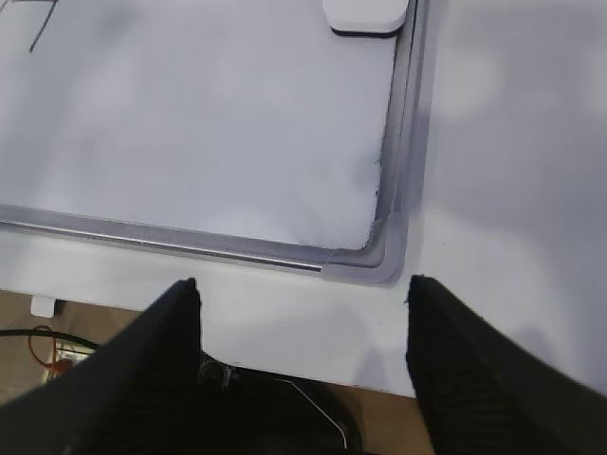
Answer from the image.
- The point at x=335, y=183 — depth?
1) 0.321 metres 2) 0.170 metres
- 1)
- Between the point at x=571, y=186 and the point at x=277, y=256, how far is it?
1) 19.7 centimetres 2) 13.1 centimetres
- 1)
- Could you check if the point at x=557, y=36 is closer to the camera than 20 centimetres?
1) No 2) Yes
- 1)
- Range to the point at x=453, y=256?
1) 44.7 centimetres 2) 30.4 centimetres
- 2)
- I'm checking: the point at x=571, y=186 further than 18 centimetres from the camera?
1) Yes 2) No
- 1)
